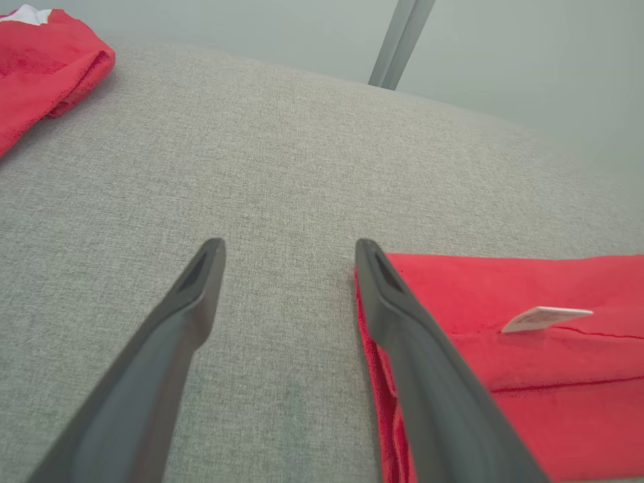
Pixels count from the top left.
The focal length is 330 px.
What's the z-distance of the surface at (382,105) from the camera?
[A] 100 mm [B] 373 mm [C] 721 mm [D] 193 mm
[B]

So how far away from us is the surface at (204,297) in this picture?
[A] 79 mm [B] 112 mm
[A]

The surface at (204,297) and the surface at (466,190): distance?
[A] 127 mm [B] 266 mm [C] 61 mm [D] 557 mm
[B]

what depth is the surface at (466,190) at
[A] 456 mm [B] 291 mm [C] 716 mm [D] 1124 mm
[B]

Can you tell how far the surface at (39,162) is from the camera?
[A] 188 mm [B] 273 mm
[A]

The surface at (565,113) is how far from the surface at (39,162)?
[A] 1004 mm [B] 1832 mm [C] 302 mm [D] 550 mm
[A]

What's farther from the viewpoint: the surface at (349,418) or the surface at (565,113)?
[A] the surface at (349,418) [B] the surface at (565,113)
[B]

